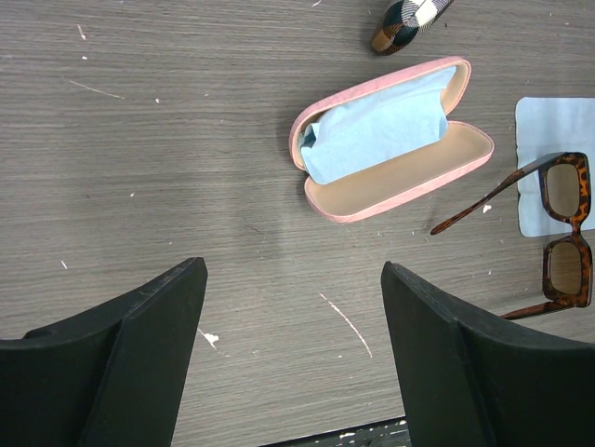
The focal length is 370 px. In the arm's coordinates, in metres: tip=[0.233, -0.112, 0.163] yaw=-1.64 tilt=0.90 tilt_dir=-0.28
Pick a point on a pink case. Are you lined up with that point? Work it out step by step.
Pink case: pixel (390, 140)
Spot straight below the gripper: (246, 242)
Offset right in the image ≈ 0.118 m
Offset up in the image ≈ 0.087 m
Image right, in the arm's axes = (cos(yaw), sin(yaw)) = (cos(-1.64), sin(-1.64)) = (-0.069, -0.998)
Image up, in the arm's axes = (-sin(yaw), cos(yaw)) = (0.998, -0.069)
Move = offset right × image right + offset up × image up = 0.118 × (-0.069, -0.998) + 0.087 × (0.998, -0.069) = (0.079, -0.124) m
Goal = tip + move = (0.233, -0.112) + (0.079, -0.124) = (0.312, -0.236) m
Length of the move = √(0.079² + (-0.124)²) = 0.147 m
Lined up (within 0.02 m)? 0.147 ≥ 0.02, so no
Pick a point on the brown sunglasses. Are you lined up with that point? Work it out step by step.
Brown sunglasses: pixel (564, 267)
Spot straight below the gripper: (246, 242)
Offset right in the image ≈ 0.310 m
Offset up in the image ≈ -0.026 m
Image right, in the arm's axes = (cos(yaw), sin(yaw)) = (cos(-1.64), sin(-1.64)) = (-0.069, -0.998)
Image up, in the arm's axes = (-sin(yaw), cos(yaw)) = (0.998, -0.069)
Move = offset right × image right + offset up × image up = 0.310 × (-0.069, -0.998) + (-0.026) × (0.998, -0.069) = (-0.047, -0.308) m
Goal = tip + move = (0.233, -0.112) + (-0.047, -0.308) = (0.186, -0.420) m
Length of the move = √((-0.047)² + (-0.308)²) = 0.312 m
Lined up (within 0.02 m)? 0.312 ≥ 0.02, so no
